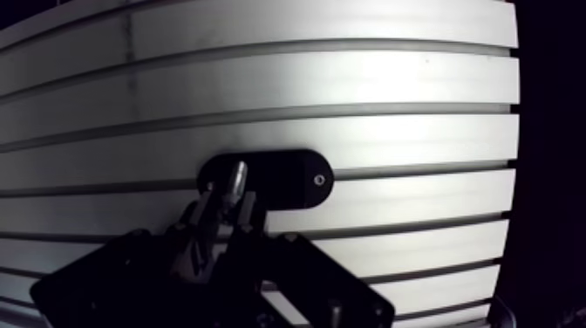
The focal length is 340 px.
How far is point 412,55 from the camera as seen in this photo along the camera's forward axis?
233 millimetres

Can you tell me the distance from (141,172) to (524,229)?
42.8 centimetres

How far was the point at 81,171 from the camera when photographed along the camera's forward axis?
260 millimetres

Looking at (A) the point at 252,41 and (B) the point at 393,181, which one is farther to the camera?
(B) the point at 393,181

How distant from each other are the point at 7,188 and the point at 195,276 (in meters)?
0.299

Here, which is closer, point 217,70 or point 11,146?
point 217,70

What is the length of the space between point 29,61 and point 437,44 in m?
0.367

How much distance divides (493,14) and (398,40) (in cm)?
9.5

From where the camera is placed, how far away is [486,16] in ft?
0.728

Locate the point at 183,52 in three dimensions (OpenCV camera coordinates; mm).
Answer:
(-82, -93, 238)

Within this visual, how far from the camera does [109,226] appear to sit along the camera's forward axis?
0.273 meters

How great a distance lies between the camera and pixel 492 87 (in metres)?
0.237

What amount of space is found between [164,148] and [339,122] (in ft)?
0.457

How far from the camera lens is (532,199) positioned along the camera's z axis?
0.335m

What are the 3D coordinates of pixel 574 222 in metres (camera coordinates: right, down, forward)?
(0.424, 0.074, 0.360)

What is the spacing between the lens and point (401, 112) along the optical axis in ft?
0.821

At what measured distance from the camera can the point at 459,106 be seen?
0.817 feet

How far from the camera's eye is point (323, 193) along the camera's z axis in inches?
9.85

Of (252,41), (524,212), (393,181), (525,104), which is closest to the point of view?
(252,41)

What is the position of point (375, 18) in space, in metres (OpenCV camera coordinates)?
(0.065, -0.116, 0.227)

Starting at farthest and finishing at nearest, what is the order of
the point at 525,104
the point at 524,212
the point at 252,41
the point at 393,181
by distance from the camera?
the point at 524,212
the point at 525,104
the point at 393,181
the point at 252,41

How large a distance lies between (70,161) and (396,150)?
284mm

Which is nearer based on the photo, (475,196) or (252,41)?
(252,41)
